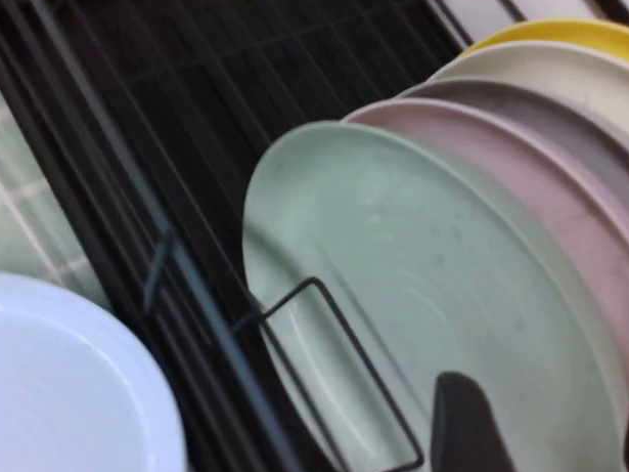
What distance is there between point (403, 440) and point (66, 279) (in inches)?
7.44

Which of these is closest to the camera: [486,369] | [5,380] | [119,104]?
[486,369]

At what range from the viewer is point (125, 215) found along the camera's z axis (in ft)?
1.11

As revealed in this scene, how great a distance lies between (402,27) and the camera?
0.47 meters

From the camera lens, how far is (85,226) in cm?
33.3

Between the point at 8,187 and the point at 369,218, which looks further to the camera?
the point at 8,187

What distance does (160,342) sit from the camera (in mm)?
322

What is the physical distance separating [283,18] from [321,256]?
0.23 m

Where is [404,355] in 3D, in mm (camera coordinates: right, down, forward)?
(38, 50, 258)

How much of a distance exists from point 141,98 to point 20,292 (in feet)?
0.45

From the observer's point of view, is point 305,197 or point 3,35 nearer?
point 305,197

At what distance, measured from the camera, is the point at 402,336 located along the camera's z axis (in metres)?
0.26

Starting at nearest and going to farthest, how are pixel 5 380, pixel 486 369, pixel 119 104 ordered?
pixel 486 369 < pixel 5 380 < pixel 119 104

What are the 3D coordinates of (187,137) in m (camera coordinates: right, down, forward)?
(-0.077, -0.060, 0.374)

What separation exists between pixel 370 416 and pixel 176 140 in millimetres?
197

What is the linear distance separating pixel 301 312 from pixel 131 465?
0.11m

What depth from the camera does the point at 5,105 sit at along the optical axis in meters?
0.35

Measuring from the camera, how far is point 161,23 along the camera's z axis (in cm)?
40.1

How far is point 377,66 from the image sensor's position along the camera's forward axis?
0.45m

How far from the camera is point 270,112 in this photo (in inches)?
15.78

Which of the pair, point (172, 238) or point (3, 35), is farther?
point (3, 35)

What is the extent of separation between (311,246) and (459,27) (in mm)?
282

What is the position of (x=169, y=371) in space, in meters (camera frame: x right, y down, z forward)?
(-0.075, 0.070, 0.318)
